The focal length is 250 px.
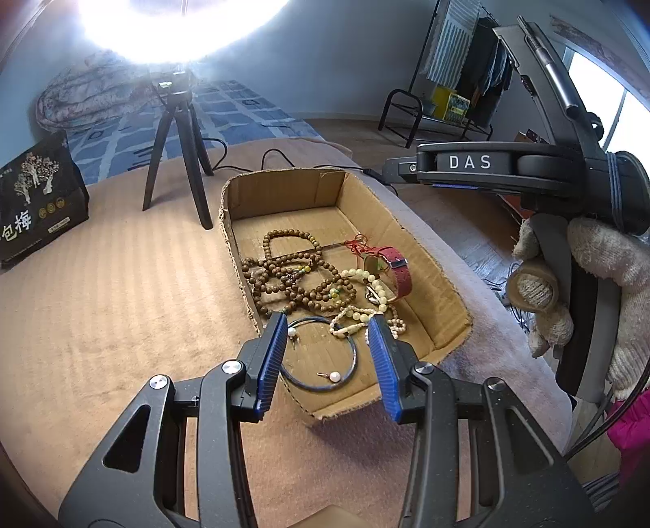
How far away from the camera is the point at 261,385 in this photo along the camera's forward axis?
0.240ft

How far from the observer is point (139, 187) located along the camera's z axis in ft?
1.064

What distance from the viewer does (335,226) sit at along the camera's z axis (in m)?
0.325

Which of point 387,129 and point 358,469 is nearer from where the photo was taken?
point 358,469

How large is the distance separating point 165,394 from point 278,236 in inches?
9.61

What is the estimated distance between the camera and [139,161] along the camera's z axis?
1.307 feet

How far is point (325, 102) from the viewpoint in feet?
5.299

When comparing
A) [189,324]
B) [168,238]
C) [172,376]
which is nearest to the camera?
[172,376]

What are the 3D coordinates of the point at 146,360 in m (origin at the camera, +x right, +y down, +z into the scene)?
(-0.163, 0.095, 0.170)

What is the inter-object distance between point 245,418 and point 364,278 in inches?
8.54

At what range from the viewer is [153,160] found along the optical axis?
26.0cm

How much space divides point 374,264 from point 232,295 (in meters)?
0.152

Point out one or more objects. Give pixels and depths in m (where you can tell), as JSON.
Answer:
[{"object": "cardboard box", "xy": [423, 252], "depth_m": 0.245}, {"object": "blue bangle", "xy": [321, 353]}]

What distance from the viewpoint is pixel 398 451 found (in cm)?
16.0

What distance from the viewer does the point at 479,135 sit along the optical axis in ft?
7.698

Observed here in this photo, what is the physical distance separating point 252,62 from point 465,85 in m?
1.808

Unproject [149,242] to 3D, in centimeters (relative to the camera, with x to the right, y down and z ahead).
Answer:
(-22.3, -1.7, 26.0)

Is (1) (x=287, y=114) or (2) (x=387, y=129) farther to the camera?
(2) (x=387, y=129)
